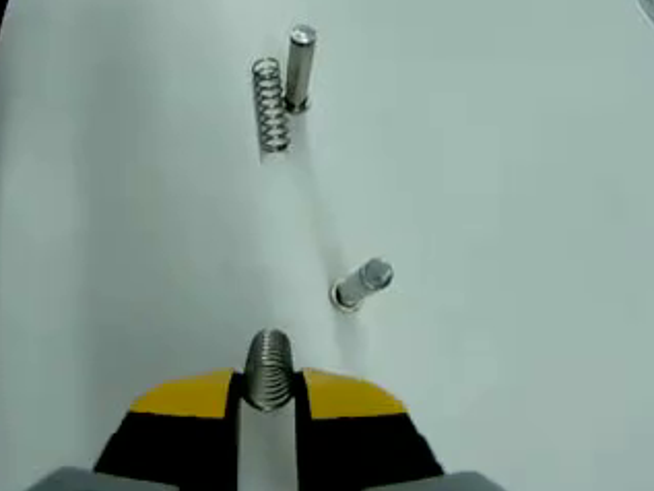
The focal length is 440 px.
- Give me the range from the camera to point (31, 44). [cm] Digits only.
= 21.6
- Which of point (223, 58) or point (217, 310) is the shorter distance from the camera?
= point (217, 310)
- Give me the range from the camera to point (145, 126). [cm] Digits only.
= 21.3
- Please report the distance between the lens and point (197, 36). [cm] Digits only.
= 23.1
- I need to know: is point (582, 390) over 9 centimetres from the camera? Answer yes or no.
= Yes
- Distance of point (582, 351) from the lens, in cm? Digits only.
= 21.7
